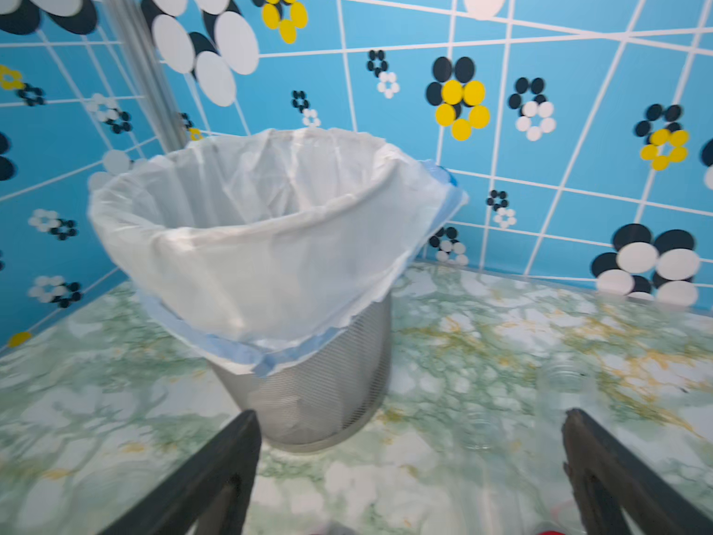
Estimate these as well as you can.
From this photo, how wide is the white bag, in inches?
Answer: 8.7
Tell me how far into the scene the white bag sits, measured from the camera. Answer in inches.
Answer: 7.3
